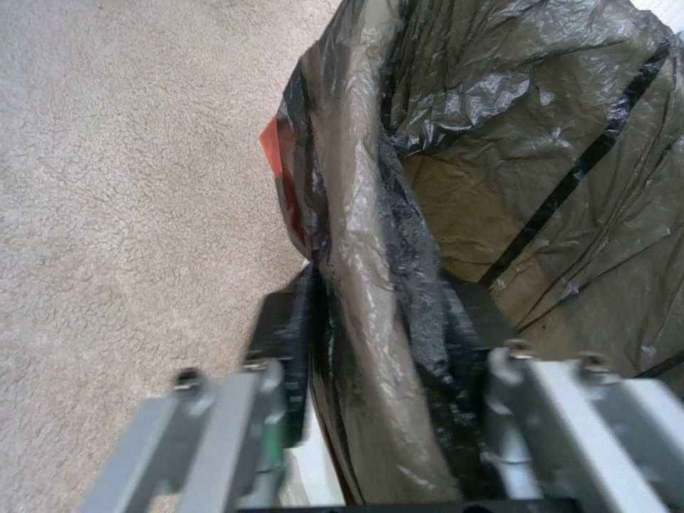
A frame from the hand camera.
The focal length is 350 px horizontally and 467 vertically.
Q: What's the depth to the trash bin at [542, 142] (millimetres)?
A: about 244 mm
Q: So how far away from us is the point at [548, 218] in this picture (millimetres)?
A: about 262 mm
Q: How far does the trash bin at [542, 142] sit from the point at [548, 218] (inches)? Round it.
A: about 2 in
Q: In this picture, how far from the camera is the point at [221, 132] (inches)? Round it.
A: about 14 in
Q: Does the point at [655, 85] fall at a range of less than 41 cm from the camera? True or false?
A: true
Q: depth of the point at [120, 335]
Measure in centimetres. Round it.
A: about 26 cm
